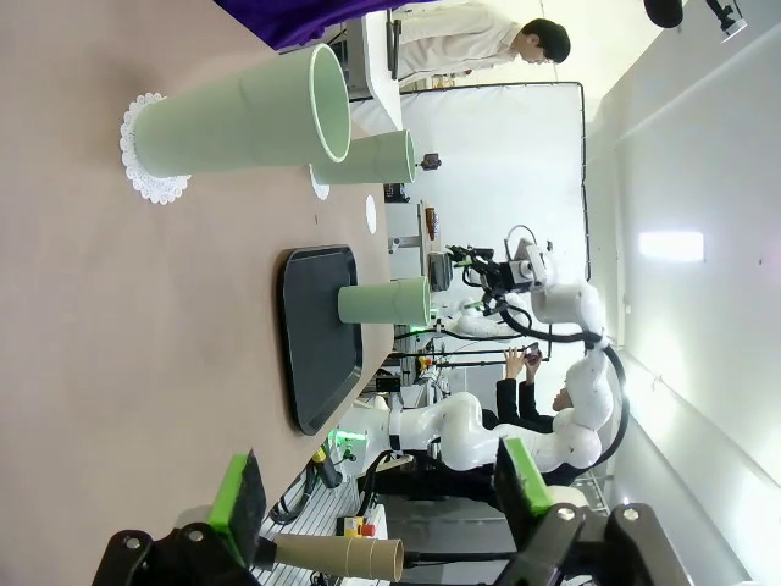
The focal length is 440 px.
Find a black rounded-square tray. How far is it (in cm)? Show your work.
Pixel: (321, 347)
Opposite edges: (313, 248), (327, 417)
Size in the image = sqrt((327 - 313)^2 + (417 - 248)^2) = 170 px
True size: about 26.5 cm
Depth = focal length * true size / size in the image = 440 * 26.5 / 170 = 68.6 cm
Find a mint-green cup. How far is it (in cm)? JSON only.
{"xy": [277, 112], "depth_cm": 25.6}
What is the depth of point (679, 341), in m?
2.688
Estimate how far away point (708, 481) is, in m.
2.093
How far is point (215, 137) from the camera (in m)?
0.276
